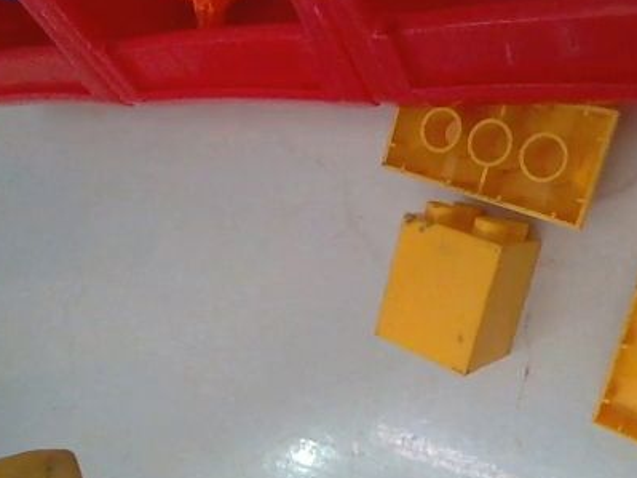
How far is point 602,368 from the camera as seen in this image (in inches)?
6.82

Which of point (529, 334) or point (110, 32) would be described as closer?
point (529, 334)

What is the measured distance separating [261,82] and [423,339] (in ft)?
0.32

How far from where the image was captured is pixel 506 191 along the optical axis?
0.17 meters

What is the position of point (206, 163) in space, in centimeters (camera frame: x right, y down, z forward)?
(-4.7, -3.2, 27.7)

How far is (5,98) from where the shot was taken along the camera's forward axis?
1.030ft

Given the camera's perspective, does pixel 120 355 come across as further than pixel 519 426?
Yes

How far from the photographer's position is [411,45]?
161 mm

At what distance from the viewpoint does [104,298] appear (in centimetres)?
32.8

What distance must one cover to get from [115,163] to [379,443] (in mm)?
188

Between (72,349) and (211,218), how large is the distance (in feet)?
0.43

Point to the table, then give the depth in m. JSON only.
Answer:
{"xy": [165, 322], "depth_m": 0.298}

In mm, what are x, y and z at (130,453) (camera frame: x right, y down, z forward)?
(-93, 107, 321)

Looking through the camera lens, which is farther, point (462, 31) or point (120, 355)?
point (120, 355)

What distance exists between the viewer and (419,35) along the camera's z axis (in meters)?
0.16

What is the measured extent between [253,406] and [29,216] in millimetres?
192

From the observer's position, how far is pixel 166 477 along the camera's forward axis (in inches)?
11.93

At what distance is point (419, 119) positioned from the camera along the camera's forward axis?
0.19m
